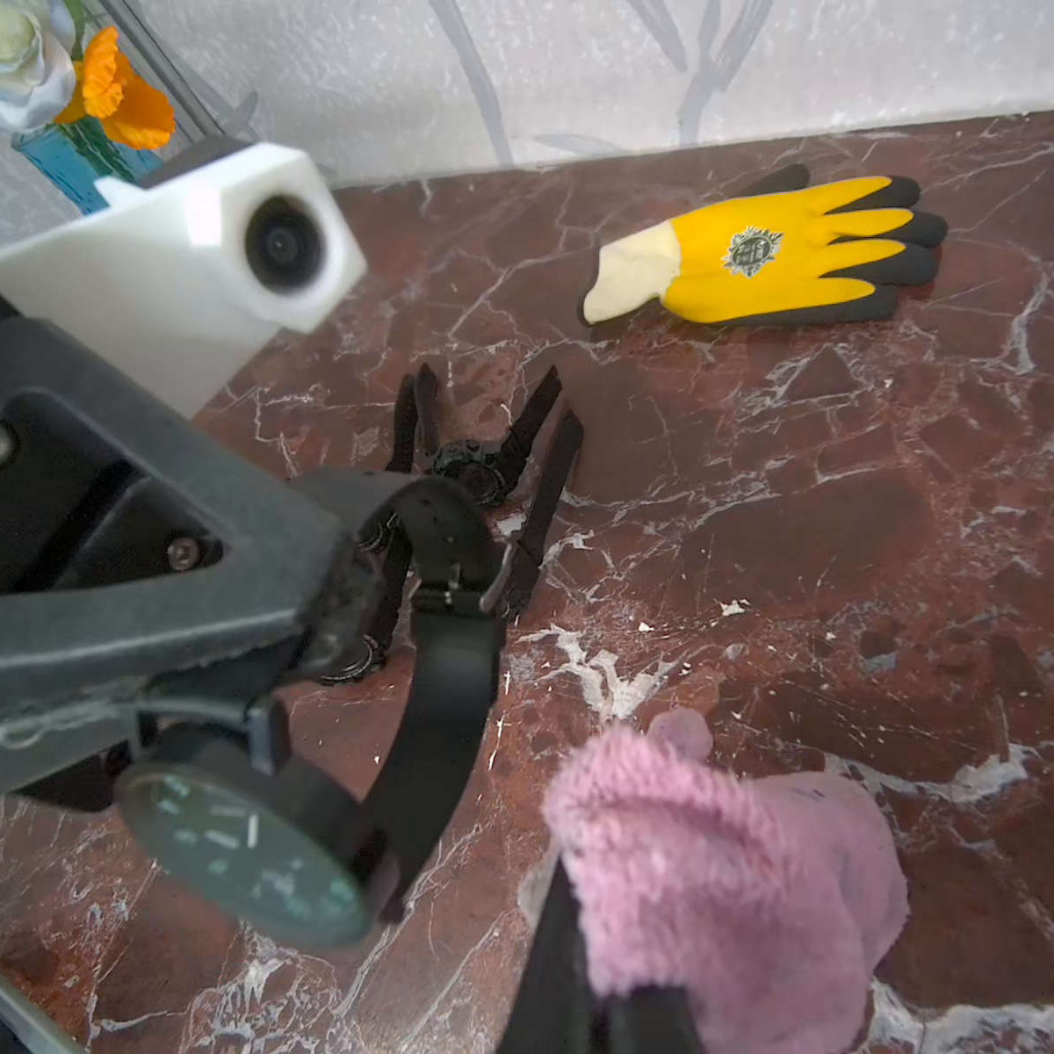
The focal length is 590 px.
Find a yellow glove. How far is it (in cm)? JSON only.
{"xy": [809, 254], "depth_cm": 39.9}
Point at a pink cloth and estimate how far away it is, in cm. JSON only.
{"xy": [739, 884], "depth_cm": 7.6}
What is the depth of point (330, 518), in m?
0.085
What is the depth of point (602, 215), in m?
0.525
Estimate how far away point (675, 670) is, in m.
0.323
